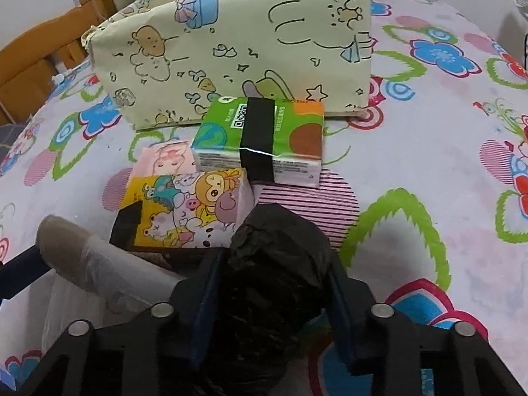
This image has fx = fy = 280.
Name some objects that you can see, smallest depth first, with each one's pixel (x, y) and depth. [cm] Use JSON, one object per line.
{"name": "yellow cartoon tissue pack", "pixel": [182, 216], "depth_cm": 13.7}
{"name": "yellow cartoon tissue pack", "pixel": [279, 141], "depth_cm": 15.2}
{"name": "pink tissue pack", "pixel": [171, 157], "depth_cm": 18.7}

